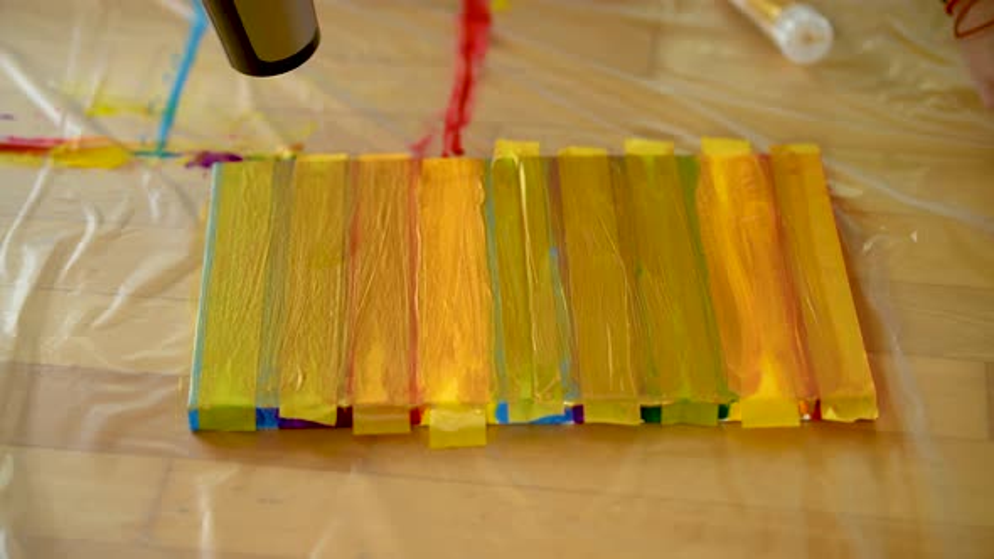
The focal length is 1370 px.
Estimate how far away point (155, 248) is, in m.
0.89
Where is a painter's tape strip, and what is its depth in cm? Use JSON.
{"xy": [752, 287], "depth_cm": 85.7}
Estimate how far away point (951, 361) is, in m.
0.85
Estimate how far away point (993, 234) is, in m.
0.89
